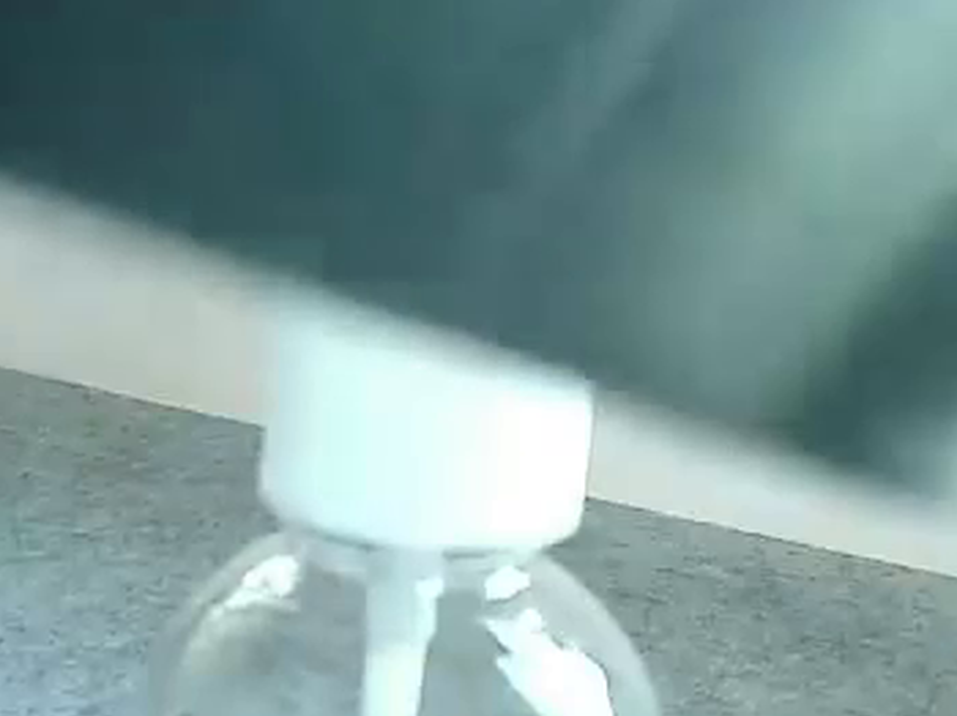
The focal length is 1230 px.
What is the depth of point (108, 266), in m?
0.567
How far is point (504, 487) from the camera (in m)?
0.087
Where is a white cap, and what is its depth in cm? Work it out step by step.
Location: (416, 438)
Opposite edges: (401, 548), (439, 335)
Span in the image = √((439 - 401)² + (548 - 335)²) = 216 px
True span ≈ 1.6 cm
Distance = focal length × true span / span in the image = 1230 × 1.6 / 216 = 9.1 cm
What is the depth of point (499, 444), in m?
0.086
